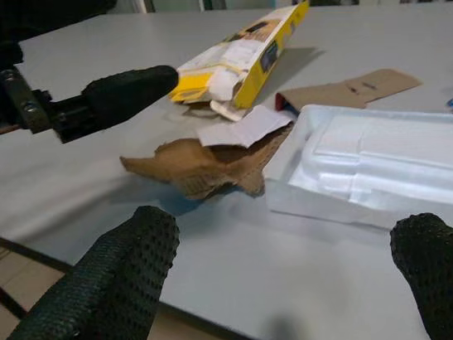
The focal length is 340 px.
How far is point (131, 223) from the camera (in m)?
0.081
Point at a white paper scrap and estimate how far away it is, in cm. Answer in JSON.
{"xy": [262, 120], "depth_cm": 27.4}
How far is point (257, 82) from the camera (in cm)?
35.5
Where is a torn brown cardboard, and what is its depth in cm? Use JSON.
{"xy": [352, 93], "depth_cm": 33.6}
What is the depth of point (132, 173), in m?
0.276
